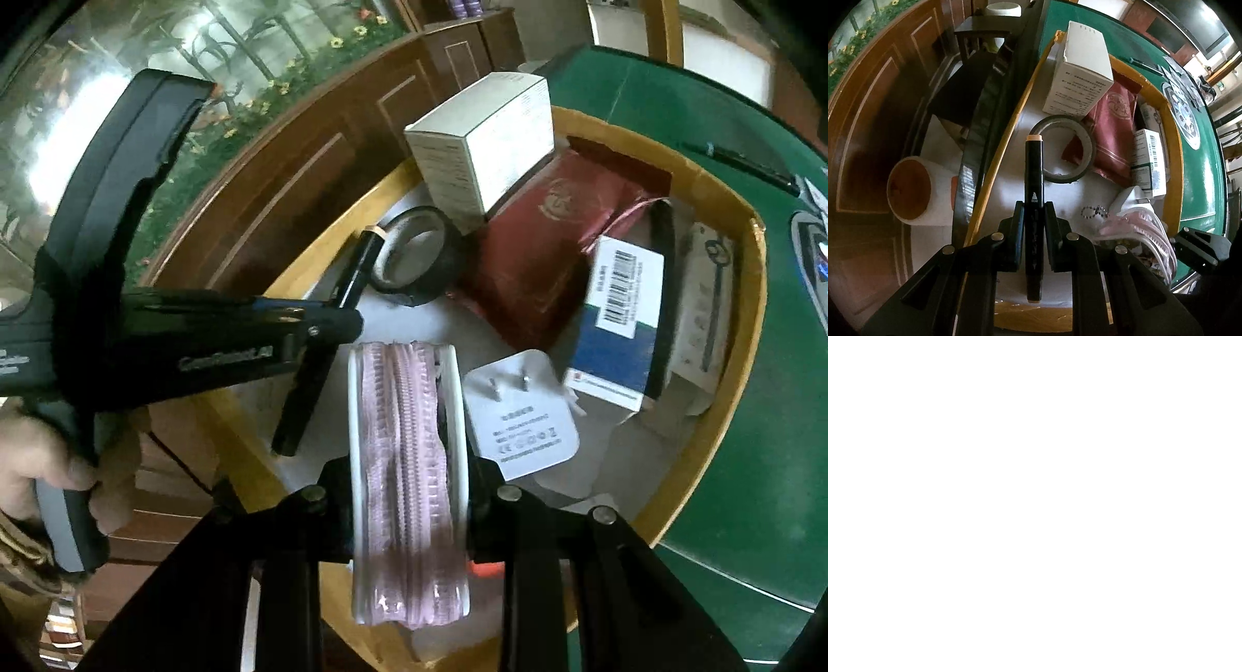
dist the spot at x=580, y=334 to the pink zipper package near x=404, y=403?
About 0.075 metres apart.

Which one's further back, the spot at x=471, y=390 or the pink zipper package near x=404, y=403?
I'd go with the spot at x=471, y=390.

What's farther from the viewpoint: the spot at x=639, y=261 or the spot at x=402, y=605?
I think the spot at x=639, y=261.

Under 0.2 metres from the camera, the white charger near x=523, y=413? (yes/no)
Yes

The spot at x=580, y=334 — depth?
I'd say 0.113 metres.

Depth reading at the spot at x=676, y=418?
Roughly 0.110 metres from the viewpoint.

